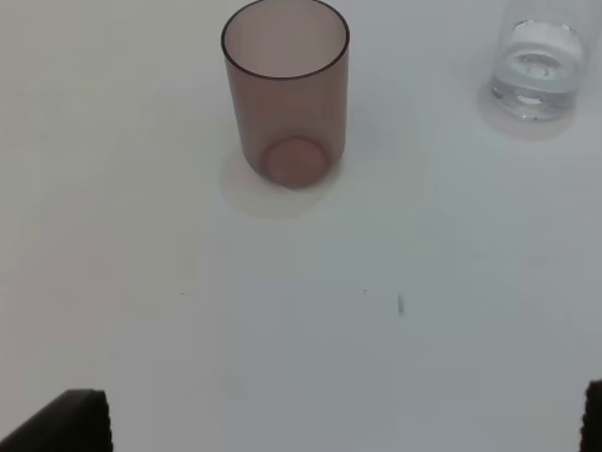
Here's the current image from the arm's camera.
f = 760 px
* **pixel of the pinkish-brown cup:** 286,91
